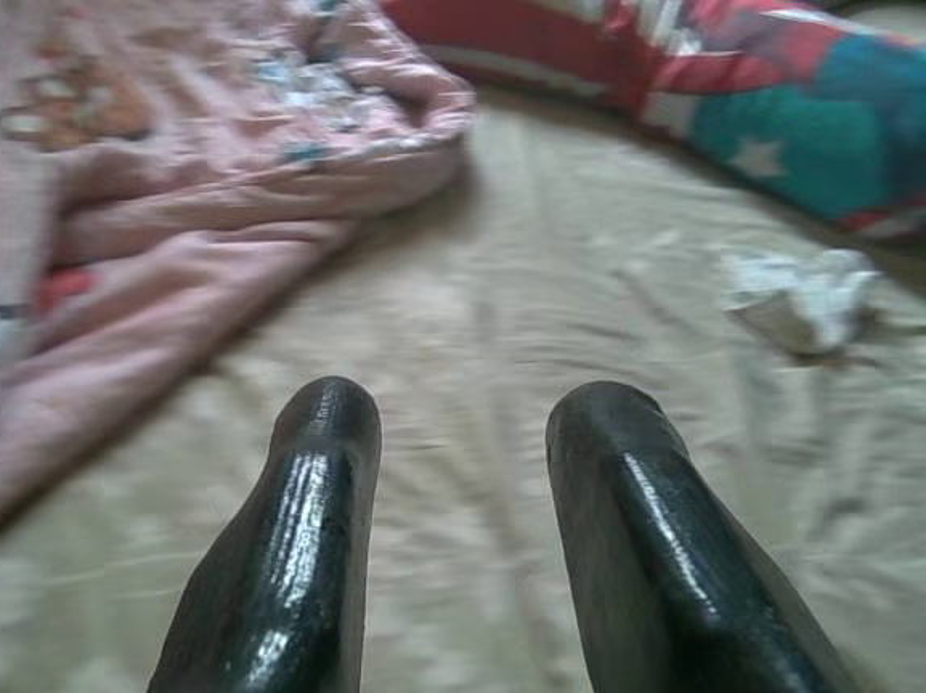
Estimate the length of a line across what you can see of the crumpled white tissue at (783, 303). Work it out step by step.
Real span ≈ 14.7 cm
Edges: (723, 304), (868, 302)
Span in the image = √((868 − 723)² + (304 − 302)²) = 145 px
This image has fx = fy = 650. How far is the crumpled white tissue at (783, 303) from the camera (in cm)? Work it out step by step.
Depth = focal length × real span / span in the image = 650 × 14.7 / 145 = 65.9 cm
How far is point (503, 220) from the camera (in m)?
0.695
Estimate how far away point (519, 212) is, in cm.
71.1
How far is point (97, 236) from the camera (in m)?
0.516
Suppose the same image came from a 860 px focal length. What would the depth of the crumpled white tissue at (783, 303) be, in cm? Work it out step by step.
Depth = focal length × real span / span in the image = 860 × 14.7 / 145 = 87.2 cm
